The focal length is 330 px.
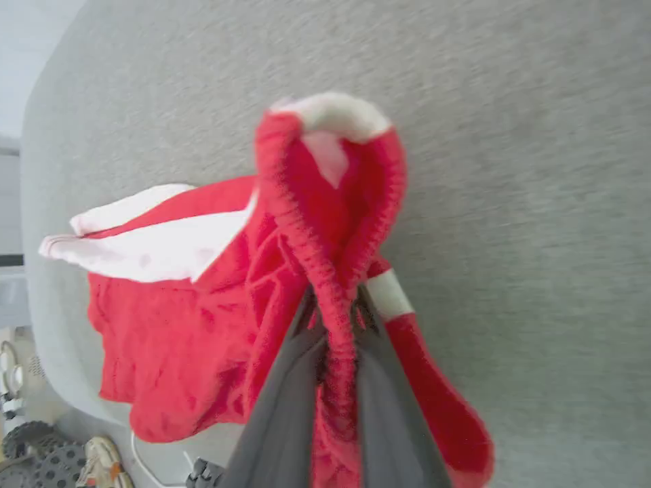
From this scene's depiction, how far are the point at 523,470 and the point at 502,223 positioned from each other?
0.092 meters

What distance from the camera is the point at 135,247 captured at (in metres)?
0.230

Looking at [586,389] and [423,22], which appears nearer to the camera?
[586,389]

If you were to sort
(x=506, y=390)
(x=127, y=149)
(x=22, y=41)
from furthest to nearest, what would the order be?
(x=22, y=41), (x=127, y=149), (x=506, y=390)

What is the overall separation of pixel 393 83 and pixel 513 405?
13.3 centimetres

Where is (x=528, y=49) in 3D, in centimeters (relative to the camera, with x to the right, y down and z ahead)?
(6.8, -6.5, 10.7)

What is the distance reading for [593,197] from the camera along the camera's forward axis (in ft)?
0.325

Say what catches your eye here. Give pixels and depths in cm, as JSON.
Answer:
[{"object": "garment", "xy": [176, 326], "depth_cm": 21.6}]

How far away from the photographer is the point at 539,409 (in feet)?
0.372

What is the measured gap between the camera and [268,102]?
17.8 cm

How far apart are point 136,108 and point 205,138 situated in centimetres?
10.4

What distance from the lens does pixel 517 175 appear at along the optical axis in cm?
11.1

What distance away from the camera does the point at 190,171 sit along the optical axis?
22.1cm

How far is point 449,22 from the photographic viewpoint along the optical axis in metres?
0.122

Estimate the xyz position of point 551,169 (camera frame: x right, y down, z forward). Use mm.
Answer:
(73, -24, 105)

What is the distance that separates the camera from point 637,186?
3.63 inches

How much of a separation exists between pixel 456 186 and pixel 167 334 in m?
0.200

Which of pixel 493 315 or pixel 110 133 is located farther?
pixel 110 133
